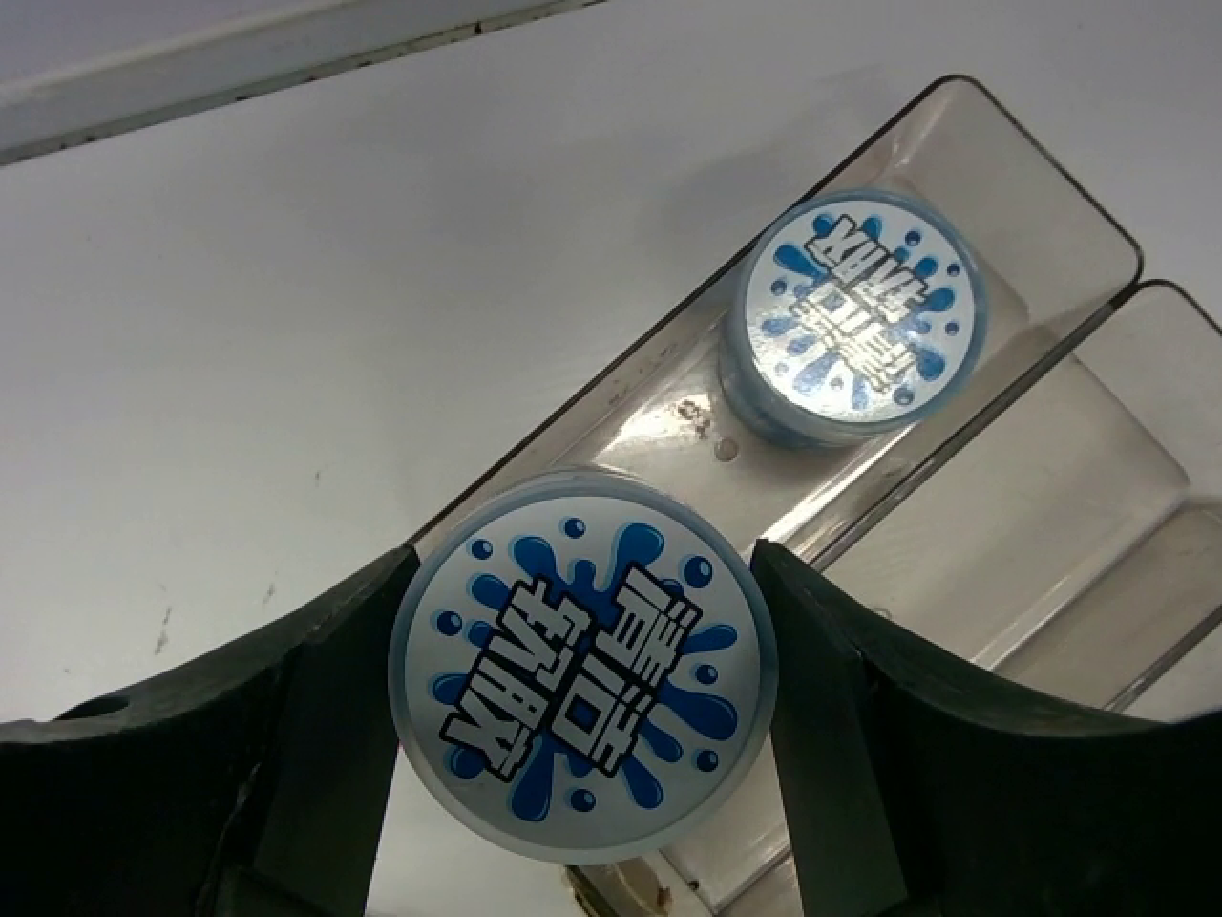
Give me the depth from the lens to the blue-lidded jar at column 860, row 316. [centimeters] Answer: around 19.4 cm
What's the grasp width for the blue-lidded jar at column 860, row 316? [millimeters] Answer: around 66 mm
